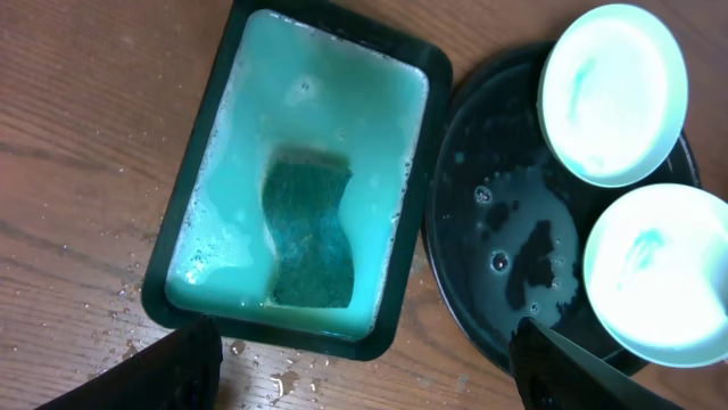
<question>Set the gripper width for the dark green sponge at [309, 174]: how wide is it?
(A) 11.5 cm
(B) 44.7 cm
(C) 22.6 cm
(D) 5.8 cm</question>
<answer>(D) 5.8 cm</answer>
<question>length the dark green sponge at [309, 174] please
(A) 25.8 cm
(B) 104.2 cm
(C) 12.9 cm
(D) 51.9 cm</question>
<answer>(C) 12.9 cm</answer>
